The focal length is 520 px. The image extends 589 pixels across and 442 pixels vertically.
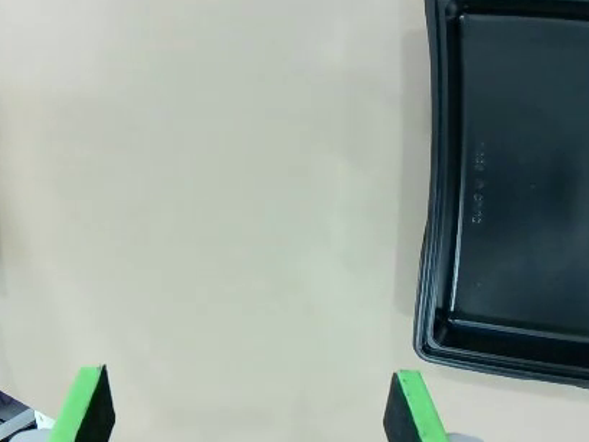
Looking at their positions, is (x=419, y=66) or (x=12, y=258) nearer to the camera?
(x=419, y=66)

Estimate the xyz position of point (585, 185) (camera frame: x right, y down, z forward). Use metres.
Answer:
(0.149, -0.019, 0.234)

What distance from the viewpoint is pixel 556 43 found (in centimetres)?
22.6

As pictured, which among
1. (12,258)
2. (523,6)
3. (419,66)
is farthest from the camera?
(12,258)

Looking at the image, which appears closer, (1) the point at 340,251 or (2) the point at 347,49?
(2) the point at 347,49

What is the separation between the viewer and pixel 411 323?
290mm

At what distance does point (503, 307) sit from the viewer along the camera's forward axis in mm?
263

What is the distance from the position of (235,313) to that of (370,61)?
18.3 centimetres

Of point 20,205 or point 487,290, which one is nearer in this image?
point 487,290

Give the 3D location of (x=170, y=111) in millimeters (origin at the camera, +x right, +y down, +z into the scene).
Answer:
(-81, -73, 330)

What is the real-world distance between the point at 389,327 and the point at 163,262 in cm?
16.5

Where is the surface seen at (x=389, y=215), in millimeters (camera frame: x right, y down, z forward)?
(53, -3, 284)

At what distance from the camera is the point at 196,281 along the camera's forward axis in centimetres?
34.7

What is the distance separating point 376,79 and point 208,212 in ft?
0.453

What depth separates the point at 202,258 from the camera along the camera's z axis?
34.2cm

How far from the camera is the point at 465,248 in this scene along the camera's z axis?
0.266m

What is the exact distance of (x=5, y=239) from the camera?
1.434 feet

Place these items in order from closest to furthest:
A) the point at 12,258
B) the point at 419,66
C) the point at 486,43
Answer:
1. the point at 486,43
2. the point at 419,66
3. the point at 12,258

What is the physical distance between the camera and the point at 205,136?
12.72 inches

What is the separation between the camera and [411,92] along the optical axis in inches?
10.45

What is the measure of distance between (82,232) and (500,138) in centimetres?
31.2

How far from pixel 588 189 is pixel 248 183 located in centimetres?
19.7

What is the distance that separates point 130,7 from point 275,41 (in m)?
0.119
